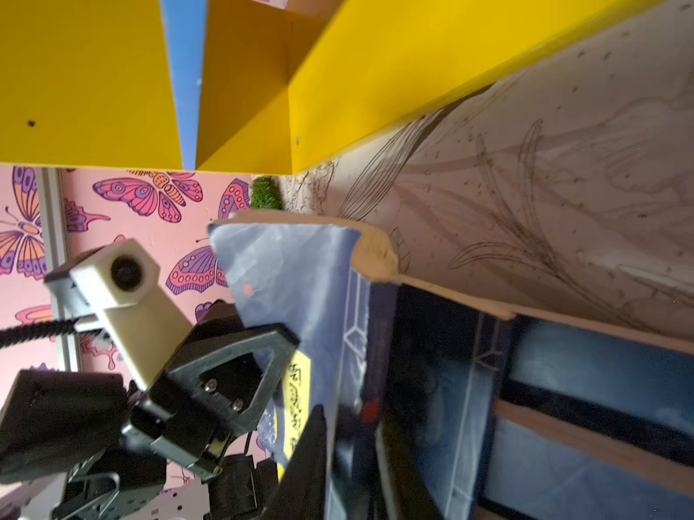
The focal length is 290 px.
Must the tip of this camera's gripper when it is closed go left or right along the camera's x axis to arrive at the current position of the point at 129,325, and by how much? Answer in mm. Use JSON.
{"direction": "left", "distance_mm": 133}

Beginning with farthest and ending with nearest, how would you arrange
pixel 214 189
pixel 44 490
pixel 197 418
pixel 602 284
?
1. pixel 214 189
2. pixel 44 490
3. pixel 197 418
4. pixel 602 284

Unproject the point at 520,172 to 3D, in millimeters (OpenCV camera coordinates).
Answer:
(82, -39, 138)

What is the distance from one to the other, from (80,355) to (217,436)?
64.9 cm

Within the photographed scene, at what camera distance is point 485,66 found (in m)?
0.138

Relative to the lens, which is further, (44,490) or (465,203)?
(44,490)

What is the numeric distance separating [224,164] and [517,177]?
332mm

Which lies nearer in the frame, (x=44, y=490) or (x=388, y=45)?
(x=388, y=45)

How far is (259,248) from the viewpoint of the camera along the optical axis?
0.139 m

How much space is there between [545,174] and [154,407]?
23.2cm

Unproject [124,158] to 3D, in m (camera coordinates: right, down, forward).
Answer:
(-0.240, -0.103, 0.315)

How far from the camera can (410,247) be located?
0.213 meters

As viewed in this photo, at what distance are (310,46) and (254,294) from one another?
0.918 ft

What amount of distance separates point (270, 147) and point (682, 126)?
0.374m

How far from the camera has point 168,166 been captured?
0.334 meters

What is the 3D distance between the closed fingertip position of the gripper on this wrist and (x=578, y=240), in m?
0.113

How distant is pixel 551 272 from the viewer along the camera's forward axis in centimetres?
13.0

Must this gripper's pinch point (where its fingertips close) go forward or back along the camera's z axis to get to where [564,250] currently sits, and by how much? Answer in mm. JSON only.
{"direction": "forward", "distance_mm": 29}

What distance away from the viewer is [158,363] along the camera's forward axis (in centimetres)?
19.3

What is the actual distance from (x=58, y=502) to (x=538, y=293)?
386mm

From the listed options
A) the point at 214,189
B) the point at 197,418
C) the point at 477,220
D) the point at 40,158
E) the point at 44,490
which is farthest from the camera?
the point at 214,189

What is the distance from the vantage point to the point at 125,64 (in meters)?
0.309

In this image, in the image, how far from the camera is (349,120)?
254 millimetres

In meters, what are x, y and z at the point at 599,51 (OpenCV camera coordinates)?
(0.095, -0.073, 0.108)

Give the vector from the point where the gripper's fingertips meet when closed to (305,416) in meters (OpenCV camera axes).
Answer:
(-0.024, 0.040, 0.083)

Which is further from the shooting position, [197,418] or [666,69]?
[197,418]

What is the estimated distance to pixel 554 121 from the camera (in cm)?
12.3
